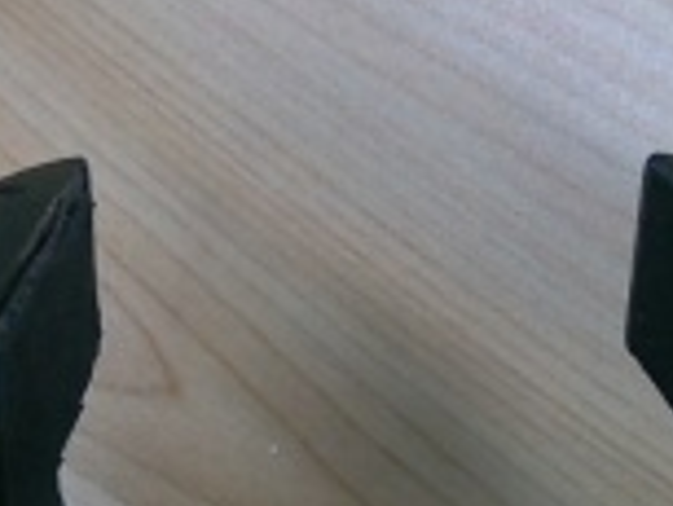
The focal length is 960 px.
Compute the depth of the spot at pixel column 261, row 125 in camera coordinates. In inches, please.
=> about 5.6 inches
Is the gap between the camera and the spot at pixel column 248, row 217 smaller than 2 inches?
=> no
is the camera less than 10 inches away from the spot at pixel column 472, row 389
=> yes
